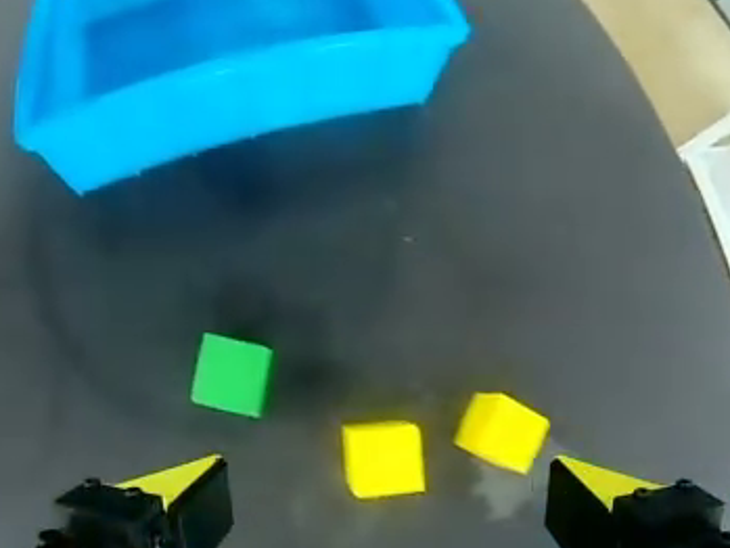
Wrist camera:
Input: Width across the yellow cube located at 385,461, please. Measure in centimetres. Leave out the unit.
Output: 3.4
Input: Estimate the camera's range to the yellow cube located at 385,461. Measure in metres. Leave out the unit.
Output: 0.179
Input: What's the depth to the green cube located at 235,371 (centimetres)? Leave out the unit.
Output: 17.4
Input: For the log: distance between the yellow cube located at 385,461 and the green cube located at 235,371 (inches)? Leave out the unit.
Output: 2.9
